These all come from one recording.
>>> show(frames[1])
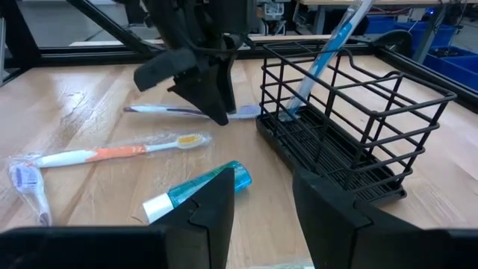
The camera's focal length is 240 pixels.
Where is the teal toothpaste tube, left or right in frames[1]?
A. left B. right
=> A.
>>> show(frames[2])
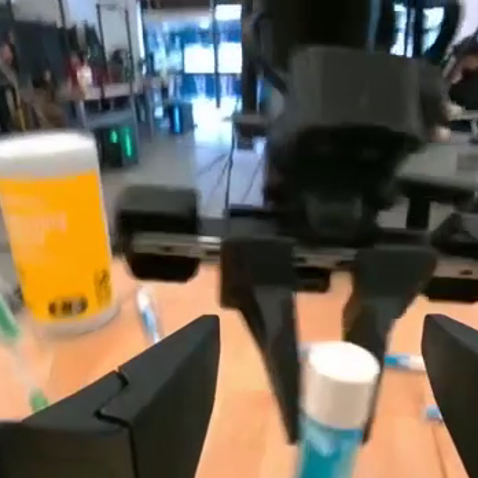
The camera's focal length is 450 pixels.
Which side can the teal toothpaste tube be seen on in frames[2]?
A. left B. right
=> B.
